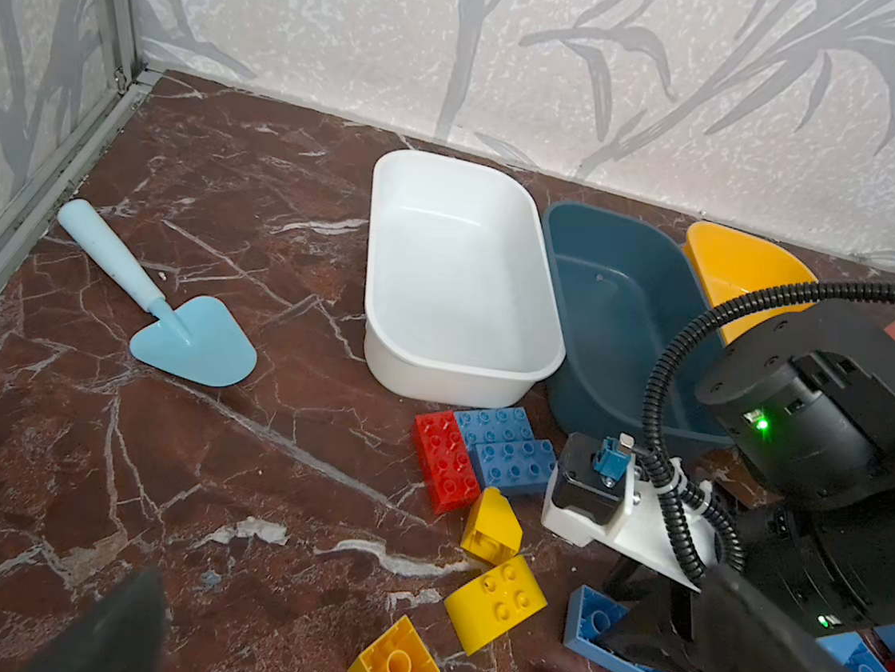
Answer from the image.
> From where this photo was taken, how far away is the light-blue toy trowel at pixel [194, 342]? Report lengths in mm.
406 millimeters
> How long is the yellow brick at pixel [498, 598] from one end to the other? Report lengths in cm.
5.9 centimeters
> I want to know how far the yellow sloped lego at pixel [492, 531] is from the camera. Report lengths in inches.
13.8 inches
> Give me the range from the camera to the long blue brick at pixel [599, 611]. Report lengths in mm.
348 millimeters
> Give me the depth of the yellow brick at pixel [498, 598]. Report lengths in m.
0.336 meters
